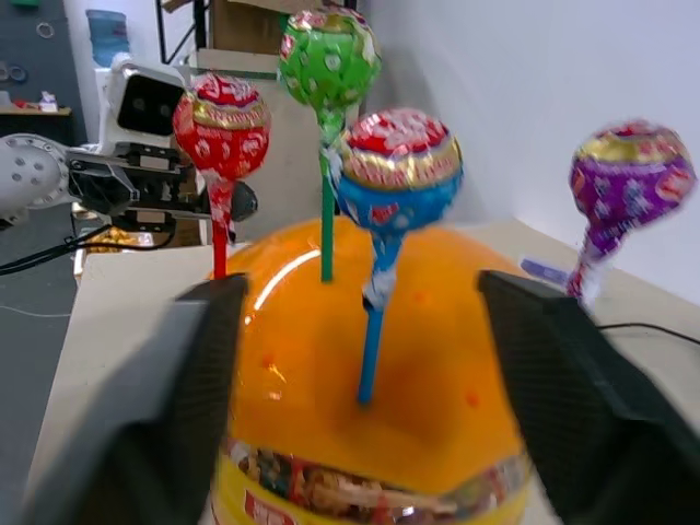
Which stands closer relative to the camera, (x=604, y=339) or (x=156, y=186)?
(x=604, y=339)

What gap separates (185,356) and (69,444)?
0.018 metres

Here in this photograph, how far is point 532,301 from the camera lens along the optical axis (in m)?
0.081

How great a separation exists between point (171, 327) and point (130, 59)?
26.2 cm

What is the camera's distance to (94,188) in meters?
0.283

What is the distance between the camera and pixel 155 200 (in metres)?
0.286

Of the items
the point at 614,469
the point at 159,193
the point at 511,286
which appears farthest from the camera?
the point at 159,193

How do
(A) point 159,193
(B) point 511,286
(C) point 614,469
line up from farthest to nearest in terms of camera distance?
(A) point 159,193
(B) point 511,286
(C) point 614,469

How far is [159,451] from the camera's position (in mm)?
59

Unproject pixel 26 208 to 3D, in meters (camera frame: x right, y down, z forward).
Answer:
(-0.232, -0.039, 0.312)

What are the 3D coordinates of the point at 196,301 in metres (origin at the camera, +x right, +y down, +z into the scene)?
(-0.028, 0.007, 0.081)

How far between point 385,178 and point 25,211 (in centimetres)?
32.6

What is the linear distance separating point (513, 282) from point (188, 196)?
253 mm

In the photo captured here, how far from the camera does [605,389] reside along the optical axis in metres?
0.063

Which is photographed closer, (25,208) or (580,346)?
(580,346)

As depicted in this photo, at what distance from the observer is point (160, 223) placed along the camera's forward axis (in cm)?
29.4

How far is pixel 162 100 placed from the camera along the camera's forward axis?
27.9 centimetres

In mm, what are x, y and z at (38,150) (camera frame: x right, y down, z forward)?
(-216, -79, 303)

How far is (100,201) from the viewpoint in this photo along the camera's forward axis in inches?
11.08

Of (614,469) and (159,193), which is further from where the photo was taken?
(159,193)

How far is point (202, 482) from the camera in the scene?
0.231 ft

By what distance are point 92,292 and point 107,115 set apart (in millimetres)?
345
